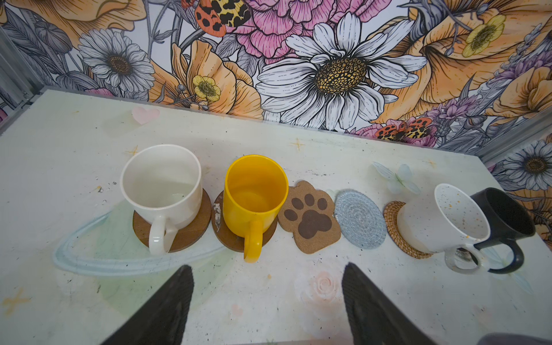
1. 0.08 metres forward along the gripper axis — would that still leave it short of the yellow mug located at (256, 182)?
Yes.
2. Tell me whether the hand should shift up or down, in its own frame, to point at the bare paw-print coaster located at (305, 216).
Down.
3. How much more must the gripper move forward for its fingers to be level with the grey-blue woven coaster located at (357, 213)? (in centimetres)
About 23.4 centimetres.
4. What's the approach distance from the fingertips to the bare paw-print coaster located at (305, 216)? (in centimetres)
About 21.1 centimetres.
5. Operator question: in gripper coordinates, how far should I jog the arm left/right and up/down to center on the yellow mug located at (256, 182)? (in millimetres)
Left by 17 millimetres, down by 72 millimetres.
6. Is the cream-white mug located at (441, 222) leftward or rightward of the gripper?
Right.
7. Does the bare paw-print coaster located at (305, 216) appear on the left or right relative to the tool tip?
Right.
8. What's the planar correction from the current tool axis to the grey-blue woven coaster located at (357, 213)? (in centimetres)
Right by 17.5 centimetres, down by 15.7 centimetres.
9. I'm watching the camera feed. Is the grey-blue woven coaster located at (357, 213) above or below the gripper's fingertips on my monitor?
Above.
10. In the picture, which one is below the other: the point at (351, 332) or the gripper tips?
The point at (351, 332).
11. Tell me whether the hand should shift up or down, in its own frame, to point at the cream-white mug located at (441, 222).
Down.
